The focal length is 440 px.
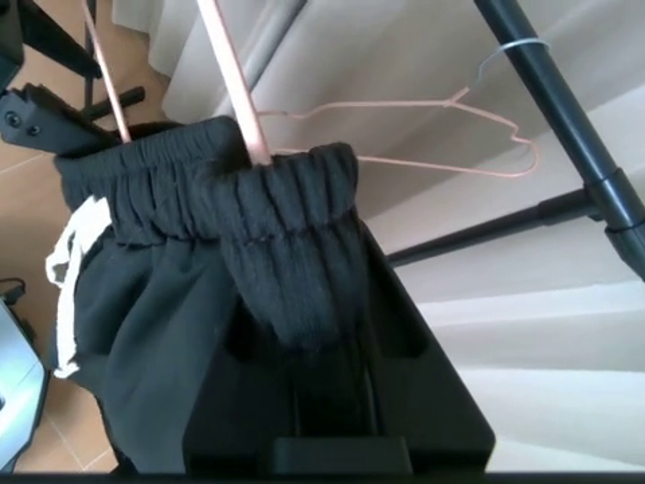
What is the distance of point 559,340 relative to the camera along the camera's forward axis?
0.76 meters

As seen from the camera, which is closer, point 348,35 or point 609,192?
point 609,192

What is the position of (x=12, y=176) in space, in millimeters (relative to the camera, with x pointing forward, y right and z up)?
(1106, -866, 183)

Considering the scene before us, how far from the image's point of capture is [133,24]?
48.26 inches

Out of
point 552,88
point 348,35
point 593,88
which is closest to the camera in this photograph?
point 552,88

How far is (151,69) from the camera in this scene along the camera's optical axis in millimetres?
1306

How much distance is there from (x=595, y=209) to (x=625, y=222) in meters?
0.02

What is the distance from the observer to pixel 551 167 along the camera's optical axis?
61.8cm

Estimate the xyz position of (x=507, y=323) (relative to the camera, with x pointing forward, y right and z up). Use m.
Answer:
(0.834, 0.339, -0.151)

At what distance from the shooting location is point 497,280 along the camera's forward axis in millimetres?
792

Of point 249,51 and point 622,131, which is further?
point 249,51

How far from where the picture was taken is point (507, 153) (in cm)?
65.8

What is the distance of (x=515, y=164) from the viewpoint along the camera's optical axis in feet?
2.16

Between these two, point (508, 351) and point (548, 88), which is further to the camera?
point (508, 351)

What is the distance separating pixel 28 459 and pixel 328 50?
120.7cm

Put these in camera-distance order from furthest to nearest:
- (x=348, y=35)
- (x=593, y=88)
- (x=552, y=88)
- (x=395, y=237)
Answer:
(x=395, y=237) → (x=348, y=35) → (x=593, y=88) → (x=552, y=88)

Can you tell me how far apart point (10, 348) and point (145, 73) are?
0.89 metres

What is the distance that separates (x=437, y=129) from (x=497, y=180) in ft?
0.41

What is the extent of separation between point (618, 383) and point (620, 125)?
418 mm

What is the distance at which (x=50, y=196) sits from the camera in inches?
45.16

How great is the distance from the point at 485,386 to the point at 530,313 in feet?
0.94

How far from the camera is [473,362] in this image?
3.196 feet

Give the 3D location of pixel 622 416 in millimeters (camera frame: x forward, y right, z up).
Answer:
(745, 485, -283)
